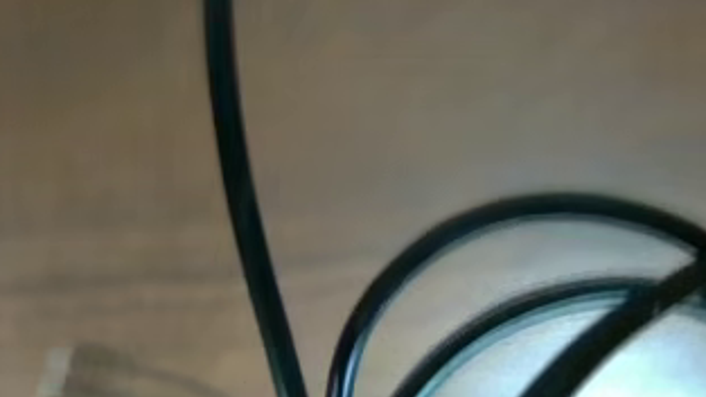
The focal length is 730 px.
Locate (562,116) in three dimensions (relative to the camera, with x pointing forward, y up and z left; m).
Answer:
(0.249, 0.027, -0.071)

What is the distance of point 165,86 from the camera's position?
235mm

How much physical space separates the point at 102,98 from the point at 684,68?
0.192 meters

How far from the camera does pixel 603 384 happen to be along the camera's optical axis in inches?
10.58

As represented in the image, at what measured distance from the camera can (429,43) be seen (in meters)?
0.240

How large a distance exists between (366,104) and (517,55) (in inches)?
2.06

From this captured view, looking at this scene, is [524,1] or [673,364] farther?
[673,364]

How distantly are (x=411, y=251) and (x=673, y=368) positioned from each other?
0.111 m

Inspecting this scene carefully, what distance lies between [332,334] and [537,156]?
0.093m

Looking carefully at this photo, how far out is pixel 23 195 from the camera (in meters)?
0.236

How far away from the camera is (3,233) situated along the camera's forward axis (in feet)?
0.781

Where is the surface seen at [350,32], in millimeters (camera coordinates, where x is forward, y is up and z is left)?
(237, 53, 1)

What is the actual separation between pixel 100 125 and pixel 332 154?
7.5 centimetres

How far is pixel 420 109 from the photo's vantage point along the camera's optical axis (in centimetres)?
24.4

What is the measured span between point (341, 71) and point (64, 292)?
0.387 ft

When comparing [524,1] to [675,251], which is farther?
[675,251]

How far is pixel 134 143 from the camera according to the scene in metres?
0.237

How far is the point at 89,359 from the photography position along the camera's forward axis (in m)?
0.248

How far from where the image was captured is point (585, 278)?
10.24 inches

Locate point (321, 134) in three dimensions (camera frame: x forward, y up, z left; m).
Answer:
(0.242, 0.021, 0.010)

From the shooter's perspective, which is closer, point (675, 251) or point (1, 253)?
point (1, 253)
